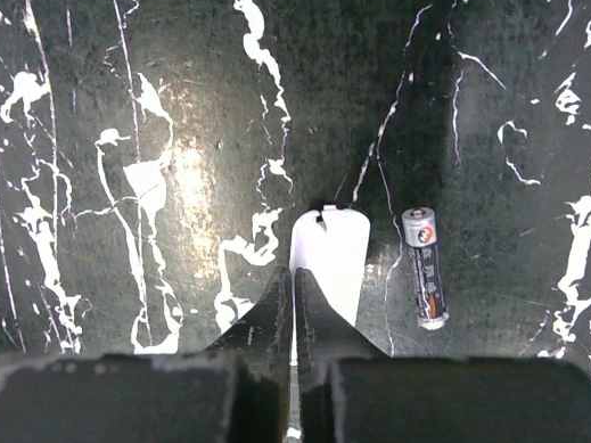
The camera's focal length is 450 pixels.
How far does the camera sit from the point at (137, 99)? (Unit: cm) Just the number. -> 14.2
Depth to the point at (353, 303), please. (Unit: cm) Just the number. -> 15.8
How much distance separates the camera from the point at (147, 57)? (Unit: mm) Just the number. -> 136
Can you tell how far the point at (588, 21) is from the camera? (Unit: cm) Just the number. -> 11.9
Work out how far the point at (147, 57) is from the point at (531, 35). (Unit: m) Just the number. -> 0.111
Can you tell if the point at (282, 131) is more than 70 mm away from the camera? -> yes
